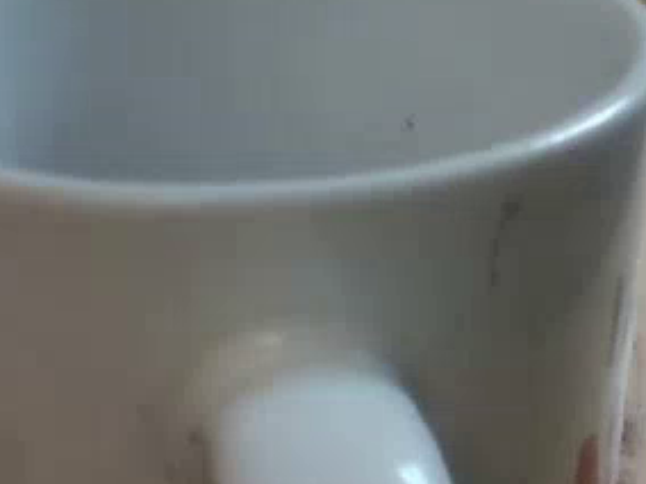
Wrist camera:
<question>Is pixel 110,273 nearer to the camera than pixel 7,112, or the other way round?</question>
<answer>pixel 110,273</answer>
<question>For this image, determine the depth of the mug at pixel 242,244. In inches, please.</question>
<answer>4.3 in</answer>
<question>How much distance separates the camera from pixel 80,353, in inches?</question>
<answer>4.4 in</answer>
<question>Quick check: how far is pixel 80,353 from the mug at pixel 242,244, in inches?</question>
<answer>0.7 in</answer>
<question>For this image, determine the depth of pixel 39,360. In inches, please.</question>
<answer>4.5 in</answer>
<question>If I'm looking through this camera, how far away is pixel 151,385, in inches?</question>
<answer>4.4 in</answer>
